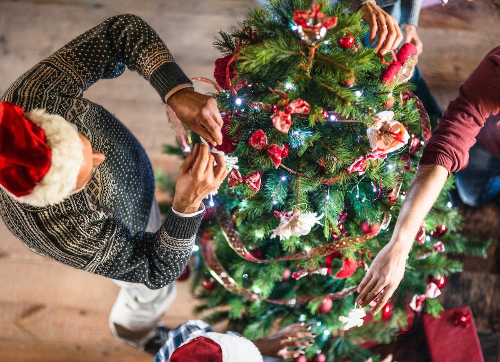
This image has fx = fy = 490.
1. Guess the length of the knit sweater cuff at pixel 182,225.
87 mm
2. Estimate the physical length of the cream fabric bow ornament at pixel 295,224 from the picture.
129 mm
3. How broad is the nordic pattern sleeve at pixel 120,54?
148 mm
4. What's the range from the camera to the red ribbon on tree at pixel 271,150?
1092 mm
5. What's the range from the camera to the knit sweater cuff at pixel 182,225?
1150 mm
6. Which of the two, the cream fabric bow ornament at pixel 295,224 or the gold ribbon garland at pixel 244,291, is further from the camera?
the gold ribbon garland
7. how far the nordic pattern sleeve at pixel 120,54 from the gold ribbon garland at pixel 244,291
784 mm
